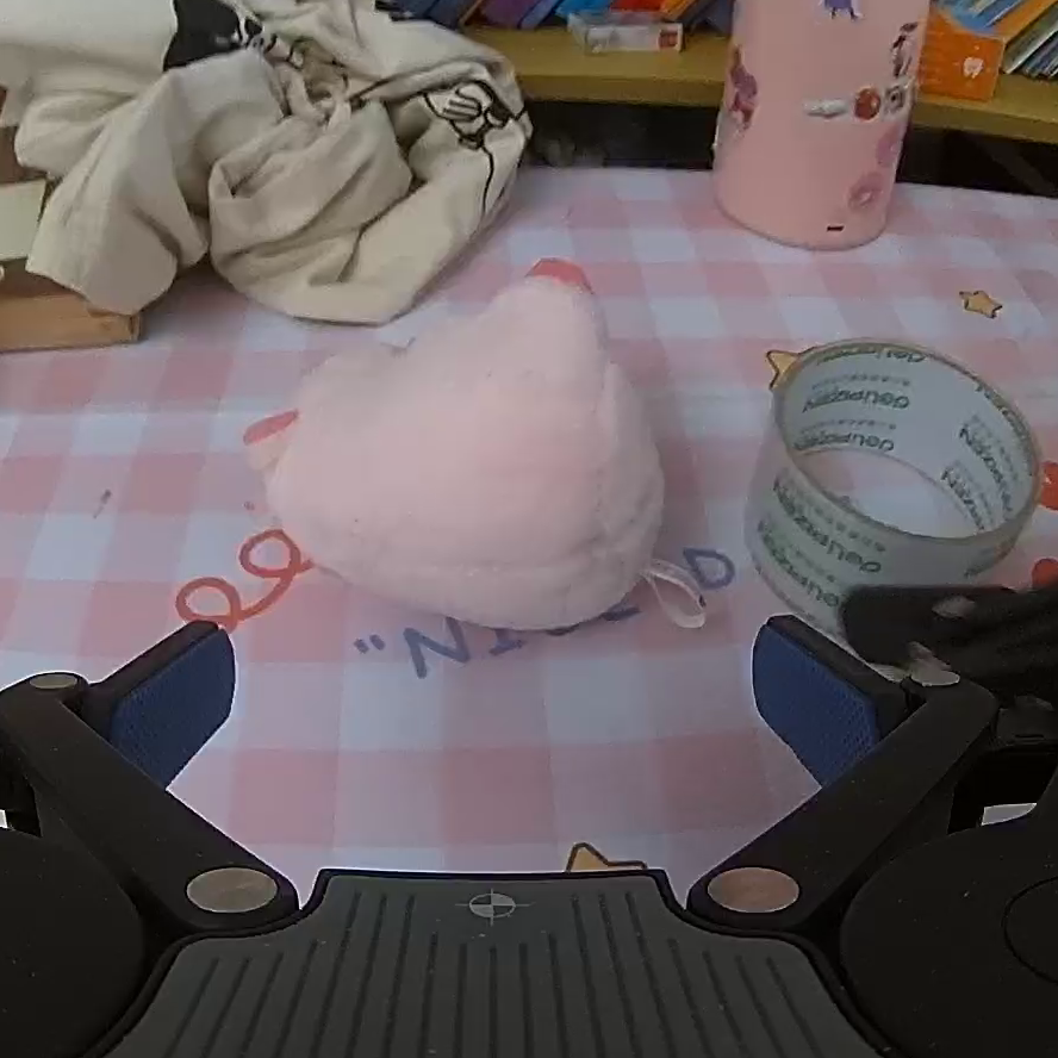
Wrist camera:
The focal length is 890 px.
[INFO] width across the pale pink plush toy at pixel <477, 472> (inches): 3.7
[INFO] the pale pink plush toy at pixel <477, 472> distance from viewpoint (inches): 7.7
